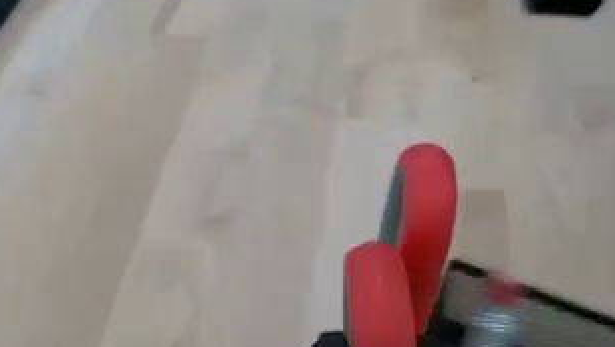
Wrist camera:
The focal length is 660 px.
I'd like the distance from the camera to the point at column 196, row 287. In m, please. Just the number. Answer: 0.322
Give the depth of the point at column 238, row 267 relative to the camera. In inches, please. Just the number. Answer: 12.9
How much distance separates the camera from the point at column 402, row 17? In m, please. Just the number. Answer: 0.469
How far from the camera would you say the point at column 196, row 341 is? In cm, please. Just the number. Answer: 30.0
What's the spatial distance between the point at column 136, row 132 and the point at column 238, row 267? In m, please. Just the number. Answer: 0.125
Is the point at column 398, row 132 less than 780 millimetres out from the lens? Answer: yep
